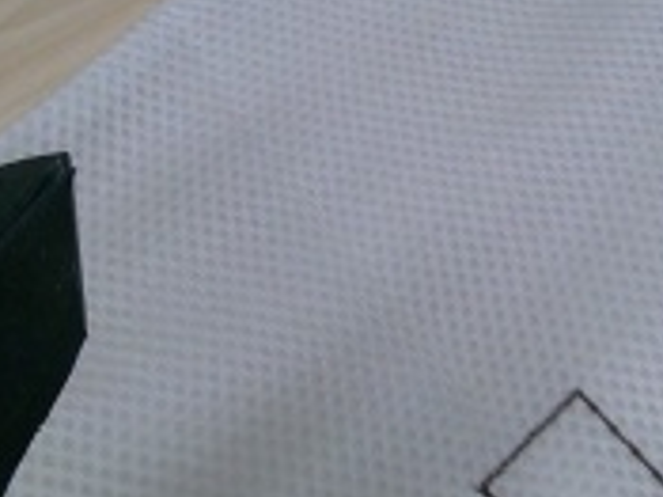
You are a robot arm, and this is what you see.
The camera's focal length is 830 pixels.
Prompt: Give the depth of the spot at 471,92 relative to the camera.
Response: roughly 22.9 centimetres

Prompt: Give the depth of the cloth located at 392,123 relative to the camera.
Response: roughly 22.5 centimetres

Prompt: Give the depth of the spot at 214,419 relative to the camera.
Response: roughly 19.3 centimetres

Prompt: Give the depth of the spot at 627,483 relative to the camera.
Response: roughly 18.9 centimetres

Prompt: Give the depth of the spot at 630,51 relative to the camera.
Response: roughly 23.6 centimetres

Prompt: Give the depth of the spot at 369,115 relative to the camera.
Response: roughly 22.5 centimetres

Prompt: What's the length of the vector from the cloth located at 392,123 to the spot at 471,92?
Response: roughly 2.5 centimetres

